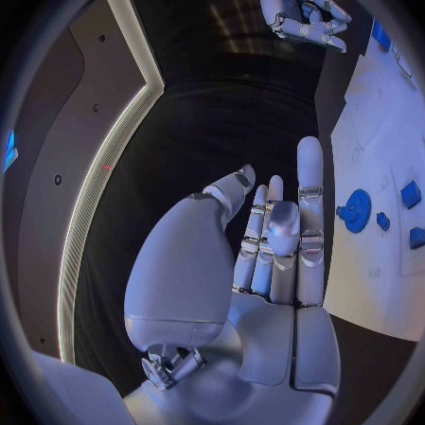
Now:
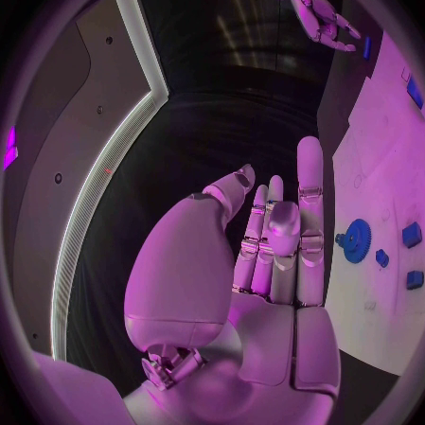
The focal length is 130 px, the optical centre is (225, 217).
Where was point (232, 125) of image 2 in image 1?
[230, 112]
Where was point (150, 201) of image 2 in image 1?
[151, 192]
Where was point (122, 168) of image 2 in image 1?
[121, 163]
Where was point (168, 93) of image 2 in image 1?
[163, 85]
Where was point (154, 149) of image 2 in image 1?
[153, 141]
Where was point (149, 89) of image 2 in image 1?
[144, 83]
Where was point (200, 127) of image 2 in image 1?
[198, 116]
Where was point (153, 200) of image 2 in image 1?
[155, 191]
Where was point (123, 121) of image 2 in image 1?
[120, 117]
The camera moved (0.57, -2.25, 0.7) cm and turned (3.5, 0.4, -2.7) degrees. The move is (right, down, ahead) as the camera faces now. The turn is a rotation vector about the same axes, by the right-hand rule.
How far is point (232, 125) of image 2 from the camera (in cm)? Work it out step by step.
In image 1: (230, 112)
Lens distortion: too large to triangulate
Estimated depth: about 80.9 cm
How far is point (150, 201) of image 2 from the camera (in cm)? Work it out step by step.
In image 1: (151, 192)
Lens distortion: too large to triangulate
Estimated depth: about 75.7 cm
